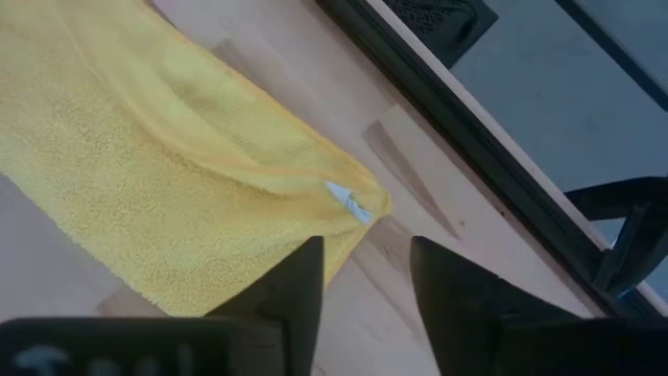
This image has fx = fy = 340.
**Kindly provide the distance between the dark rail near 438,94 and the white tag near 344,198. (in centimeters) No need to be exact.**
They're about 10 cm apart.

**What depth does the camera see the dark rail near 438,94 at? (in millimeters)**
I'd say 245 mm.

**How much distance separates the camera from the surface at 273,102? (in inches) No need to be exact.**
Depth: 9 in.

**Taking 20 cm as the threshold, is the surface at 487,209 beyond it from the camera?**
yes

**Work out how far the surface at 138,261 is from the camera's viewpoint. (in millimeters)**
Approximately 208 mm.

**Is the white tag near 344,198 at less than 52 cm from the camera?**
yes

